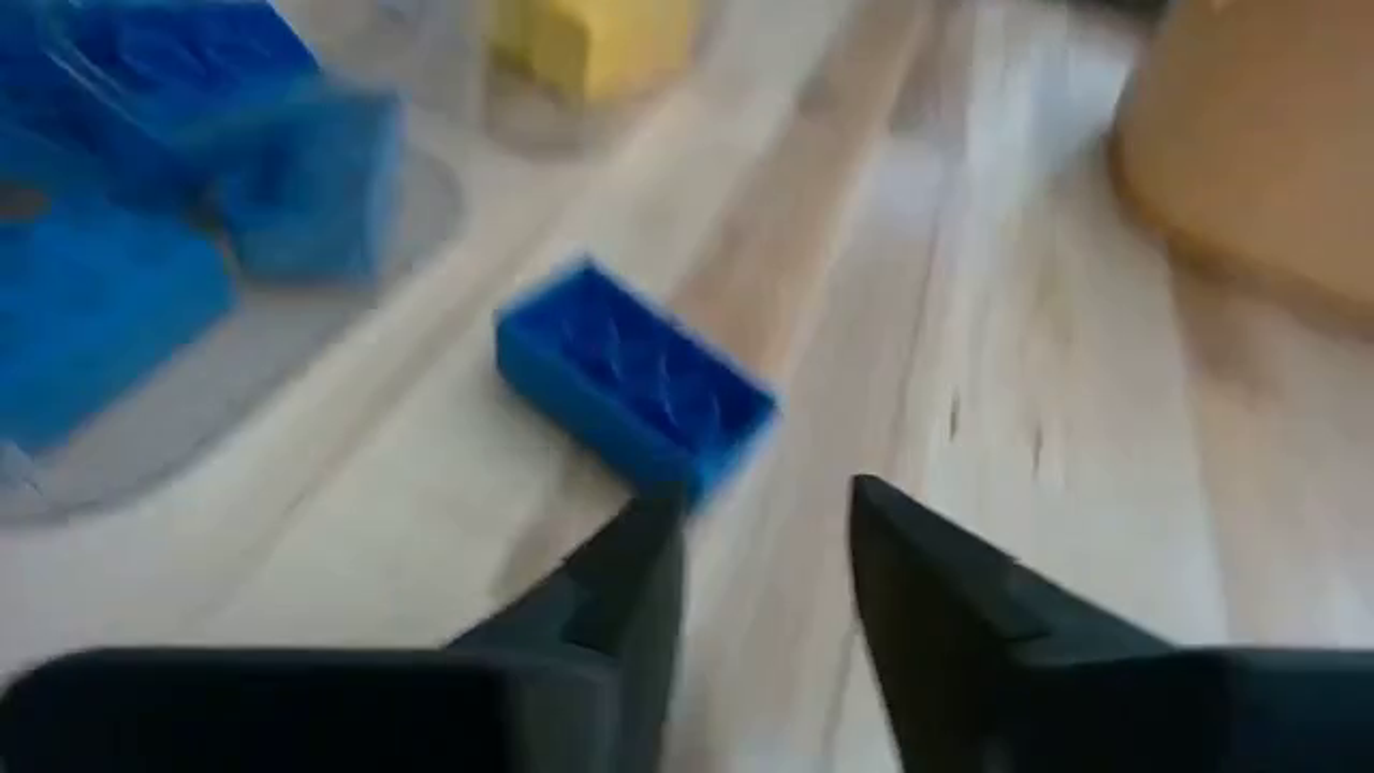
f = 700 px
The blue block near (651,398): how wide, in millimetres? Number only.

36

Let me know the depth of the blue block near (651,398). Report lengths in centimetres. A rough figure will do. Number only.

16

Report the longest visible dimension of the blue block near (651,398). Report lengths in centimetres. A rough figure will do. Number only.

6

